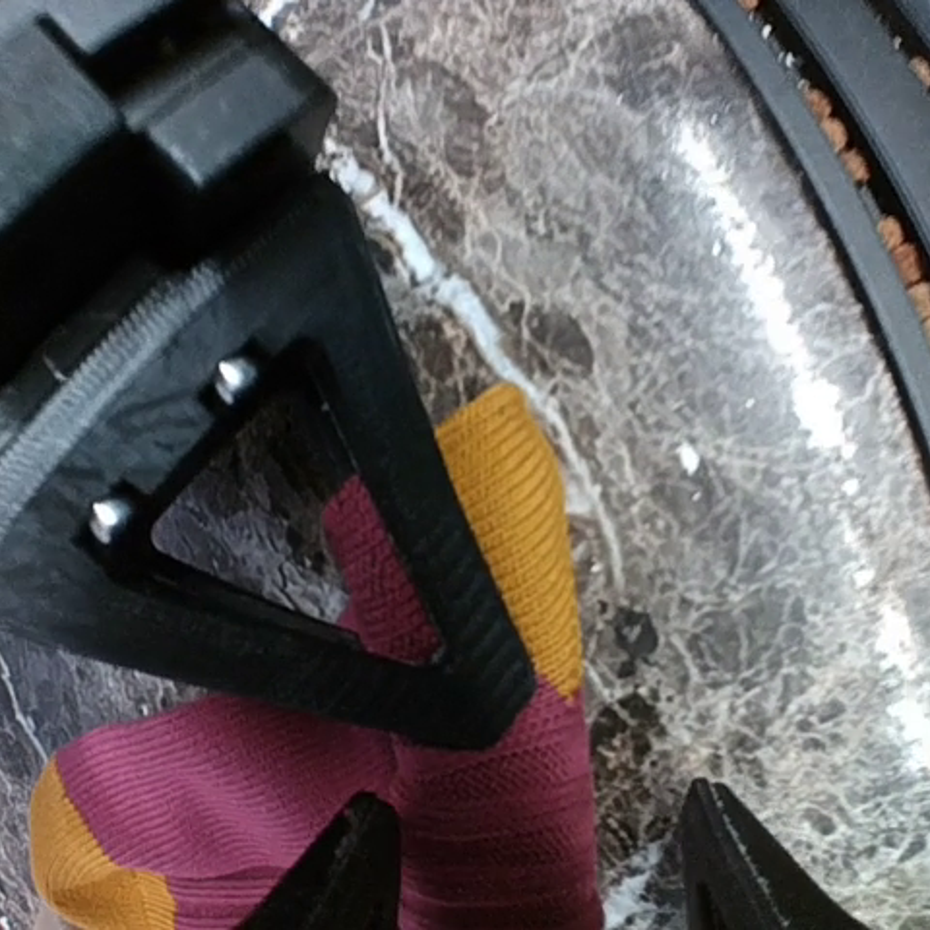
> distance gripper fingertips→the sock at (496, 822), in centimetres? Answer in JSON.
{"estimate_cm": 0.9}
